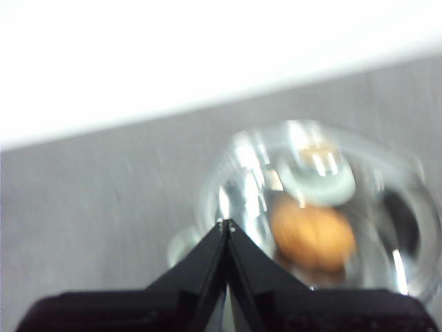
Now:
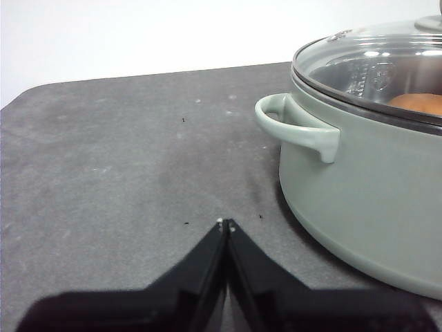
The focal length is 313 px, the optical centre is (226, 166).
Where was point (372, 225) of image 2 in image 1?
out of view
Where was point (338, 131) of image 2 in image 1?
hidden
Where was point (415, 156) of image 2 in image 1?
hidden
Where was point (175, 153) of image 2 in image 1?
[110, 238]
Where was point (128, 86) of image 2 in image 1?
[54, 149]
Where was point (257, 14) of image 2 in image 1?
[171, 63]
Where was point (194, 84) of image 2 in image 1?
[121, 140]
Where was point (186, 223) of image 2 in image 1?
hidden
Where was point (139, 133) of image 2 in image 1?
[73, 216]
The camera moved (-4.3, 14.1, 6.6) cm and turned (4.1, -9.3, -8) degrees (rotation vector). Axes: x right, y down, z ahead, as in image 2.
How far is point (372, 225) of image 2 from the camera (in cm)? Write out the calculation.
Match in image 1: out of view, so can't triangulate
Depth by eye ≈ 19.7 cm
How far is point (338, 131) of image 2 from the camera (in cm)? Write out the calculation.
Match in image 1: hidden, so can't triangulate
Depth by eye ≈ 19.0 cm
